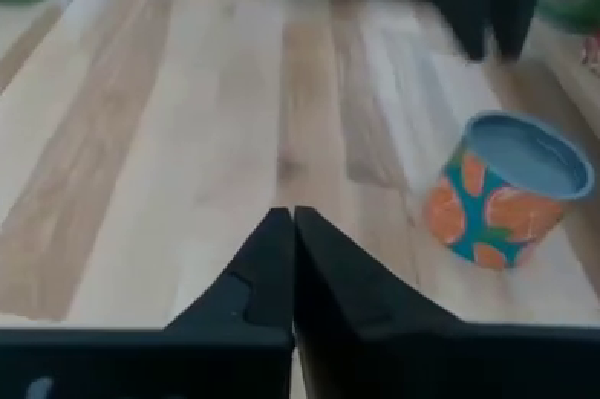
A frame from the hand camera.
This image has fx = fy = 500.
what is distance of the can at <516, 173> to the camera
24.9 centimetres
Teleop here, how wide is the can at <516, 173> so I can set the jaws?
5.9 centimetres
